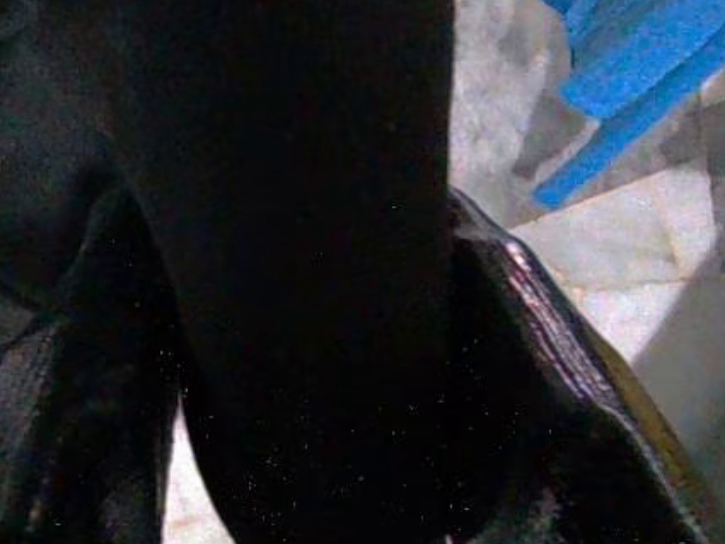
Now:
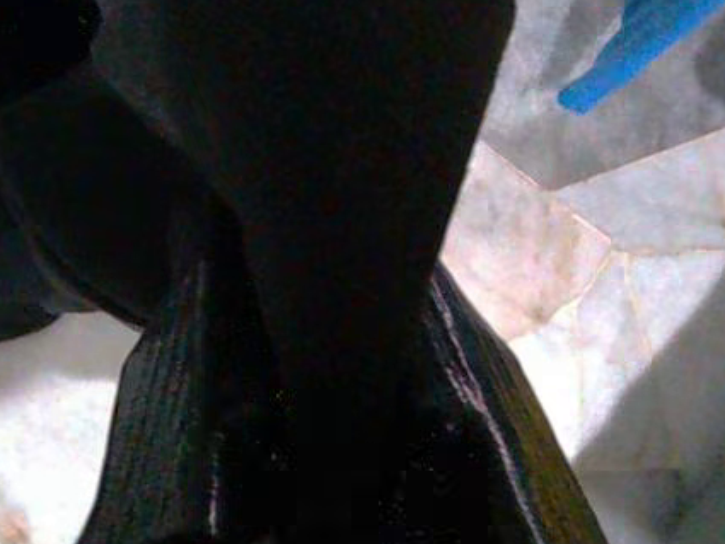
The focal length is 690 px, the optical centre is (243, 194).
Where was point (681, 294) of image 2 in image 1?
[633, 325]
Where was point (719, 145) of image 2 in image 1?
[661, 185]
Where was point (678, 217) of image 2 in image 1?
[626, 253]
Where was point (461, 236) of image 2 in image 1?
hidden
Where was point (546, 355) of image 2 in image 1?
hidden
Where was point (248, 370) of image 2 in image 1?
on the gripper
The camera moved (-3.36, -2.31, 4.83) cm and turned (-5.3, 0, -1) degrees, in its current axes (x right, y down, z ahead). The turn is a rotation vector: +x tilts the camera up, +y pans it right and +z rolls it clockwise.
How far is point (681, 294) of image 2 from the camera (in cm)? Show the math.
In image 1: (633, 325)
Lens distortion: small
With the camera's turn undone = (633, 325) rotated by (5.3, 0, 1) degrees = (626, 266)
Parallax in x = 626 - 681 = -55 px
Pixels from centre = 626 - 243 = 383 px
Depth = (focal length * move right - pixels from centre * move ahead) / parallax = (690 * (-3.36) - 383 * 4.83) / (-55) = (-2318.4 - 1849.89) / (-55) = -4168.29 / (-55) = 75.8 cm
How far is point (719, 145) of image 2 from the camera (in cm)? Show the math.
In image 1: (661, 185)
Lens distortion: small
With the camera's turn undone = (661, 185) rotated by (5.3, 0, 1) degrees = (664, 128)
Parallax in x = 664 - 719 = -55 px
Pixels from centre = 664 - 243 = 421 px
Depth = (focal length * move right - pixels from centre * move ahead) / parallax = (690 * (-3.36) - 421 * 4.83) / (-55) = (-2318.4 - 2033.43) / (-55) = -4351.83 / (-55) = 79.1 cm
